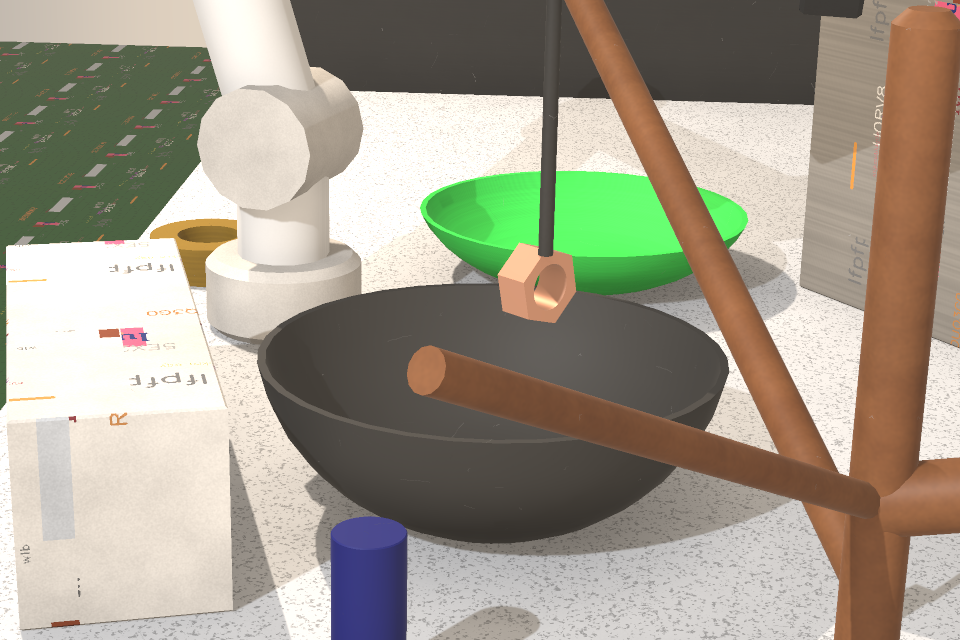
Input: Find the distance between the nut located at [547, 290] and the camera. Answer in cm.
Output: 42.1 centimeters
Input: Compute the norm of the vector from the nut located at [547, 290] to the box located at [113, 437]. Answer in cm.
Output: 19.7 centimeters
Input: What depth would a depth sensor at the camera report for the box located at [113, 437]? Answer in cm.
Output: 56.4 centimeters
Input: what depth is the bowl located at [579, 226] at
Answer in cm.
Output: 100.6 centimeters
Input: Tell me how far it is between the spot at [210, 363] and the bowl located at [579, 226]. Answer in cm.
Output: 43.0 centimeters
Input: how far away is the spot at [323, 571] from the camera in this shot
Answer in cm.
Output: 62.2 centimeters
